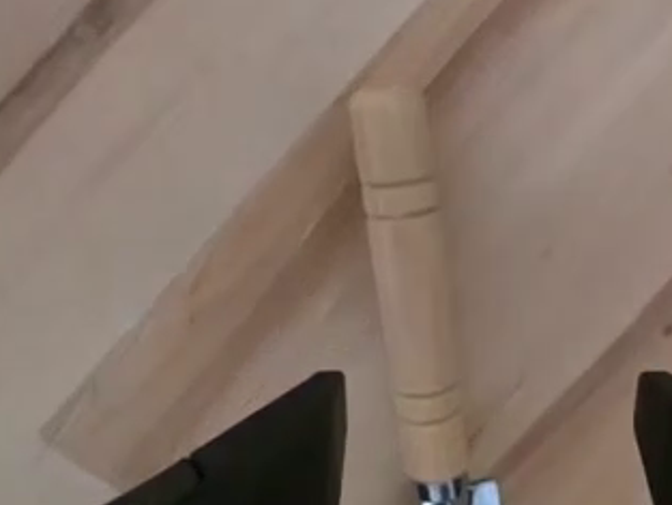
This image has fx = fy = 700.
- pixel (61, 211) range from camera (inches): 7
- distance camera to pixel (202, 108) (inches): 7
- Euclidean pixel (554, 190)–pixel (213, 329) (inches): 4
